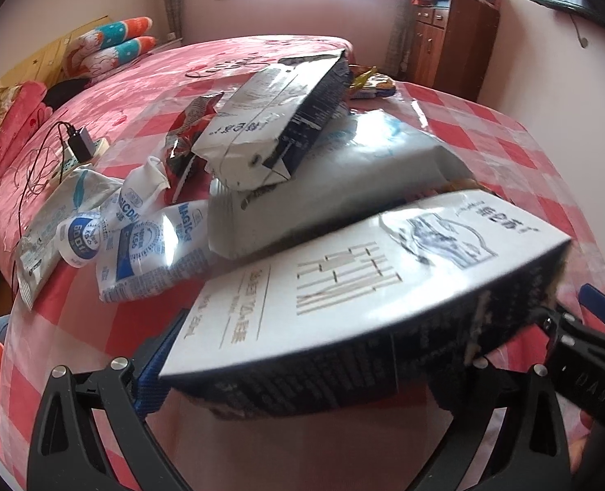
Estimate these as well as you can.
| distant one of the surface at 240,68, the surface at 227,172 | the surface at 240,68 |
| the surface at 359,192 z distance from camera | 0.10 metres |
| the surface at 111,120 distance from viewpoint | 0.51 metres |
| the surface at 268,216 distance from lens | 0.11 metres |
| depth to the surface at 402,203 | 0.11 metres |
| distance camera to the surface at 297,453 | 0.08 metres |
